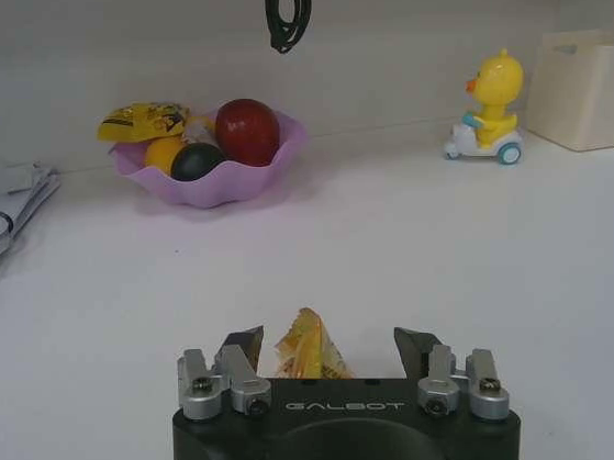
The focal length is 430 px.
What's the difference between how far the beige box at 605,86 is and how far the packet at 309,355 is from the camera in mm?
Close to 290 mm.
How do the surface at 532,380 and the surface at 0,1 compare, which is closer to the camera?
The surface at 532,380, it seems.
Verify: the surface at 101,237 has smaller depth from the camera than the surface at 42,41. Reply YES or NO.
YES
